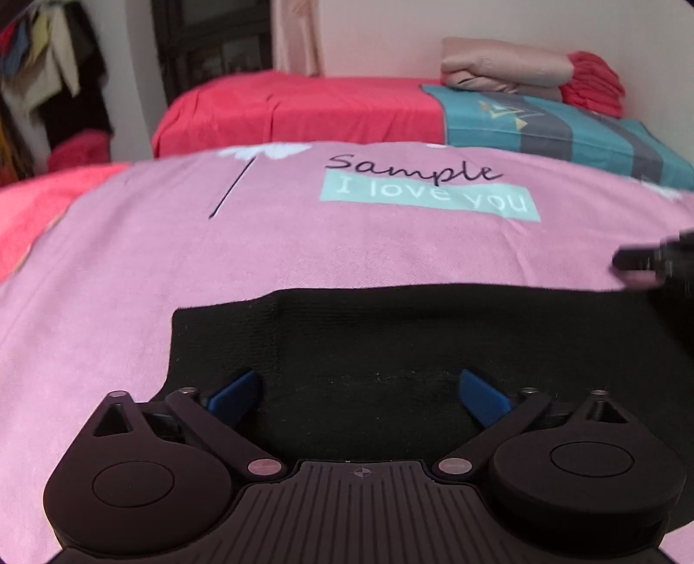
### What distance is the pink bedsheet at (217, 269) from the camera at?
20.1cm

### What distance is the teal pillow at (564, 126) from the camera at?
63.6cm

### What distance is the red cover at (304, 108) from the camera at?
66.3cm

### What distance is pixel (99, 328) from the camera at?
16.2cm

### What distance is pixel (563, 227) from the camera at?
23.9cm

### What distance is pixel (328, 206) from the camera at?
24.3cm

